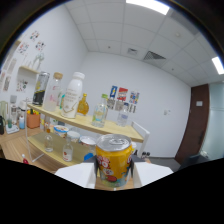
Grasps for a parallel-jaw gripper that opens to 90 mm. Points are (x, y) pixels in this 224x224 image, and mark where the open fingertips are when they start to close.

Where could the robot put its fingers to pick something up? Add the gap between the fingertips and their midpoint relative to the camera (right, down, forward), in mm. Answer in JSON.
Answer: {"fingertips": [[63, 144], [73, 146]], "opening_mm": 37, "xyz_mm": [-152, 115, 260]}

